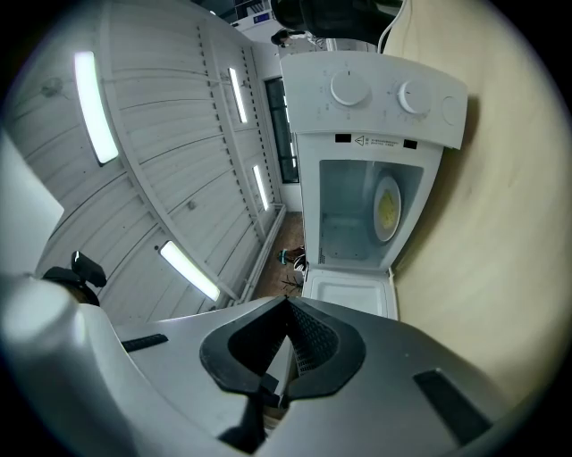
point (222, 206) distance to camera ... 2383 mm
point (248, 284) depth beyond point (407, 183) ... 2560 mm
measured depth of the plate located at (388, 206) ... 266 mm
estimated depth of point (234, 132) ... 2436 mm
